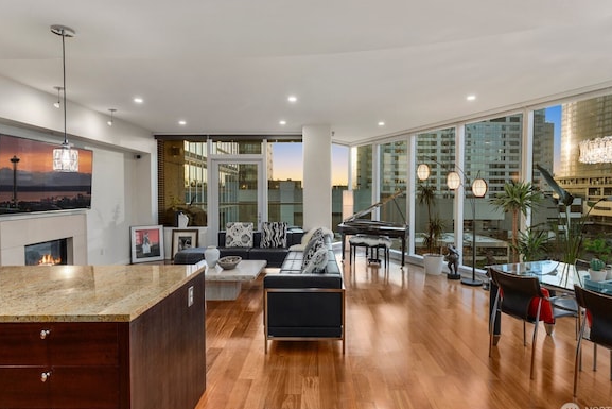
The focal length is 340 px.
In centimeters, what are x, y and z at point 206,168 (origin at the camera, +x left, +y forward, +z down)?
(232, 811, -85)

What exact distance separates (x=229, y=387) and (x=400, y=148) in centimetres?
614

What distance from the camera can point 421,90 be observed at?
4.46 m

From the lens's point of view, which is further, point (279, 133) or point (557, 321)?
point (279, 133)

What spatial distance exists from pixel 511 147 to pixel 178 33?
520cm

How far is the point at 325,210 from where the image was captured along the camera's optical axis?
6914 millimetres

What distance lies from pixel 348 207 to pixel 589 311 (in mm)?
5474

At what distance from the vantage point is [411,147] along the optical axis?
7205 mm

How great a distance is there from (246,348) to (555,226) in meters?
4.51

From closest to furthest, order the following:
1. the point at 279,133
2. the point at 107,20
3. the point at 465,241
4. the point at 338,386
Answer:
the point at 107,20 → the point at 338,386 → the point at 465,241 → the point at 279,133

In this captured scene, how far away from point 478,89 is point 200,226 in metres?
6.37

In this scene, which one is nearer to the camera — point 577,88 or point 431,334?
point 431,334

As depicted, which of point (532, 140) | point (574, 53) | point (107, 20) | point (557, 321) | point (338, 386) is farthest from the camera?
point (532, 140)

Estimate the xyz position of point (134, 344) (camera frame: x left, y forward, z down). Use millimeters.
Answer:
(802, 1641, 654)

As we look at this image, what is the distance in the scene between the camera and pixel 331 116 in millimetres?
6070

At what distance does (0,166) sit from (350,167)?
6.71 meters

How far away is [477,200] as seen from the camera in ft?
19.9

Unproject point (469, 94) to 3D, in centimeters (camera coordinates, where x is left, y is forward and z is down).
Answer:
(-222, 457, -150)

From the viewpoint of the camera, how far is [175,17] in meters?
2.20

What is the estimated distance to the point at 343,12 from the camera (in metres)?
2.10

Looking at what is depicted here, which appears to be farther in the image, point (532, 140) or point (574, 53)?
point (532, 140)

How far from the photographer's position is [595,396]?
2490mm

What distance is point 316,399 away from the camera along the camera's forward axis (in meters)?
2.54
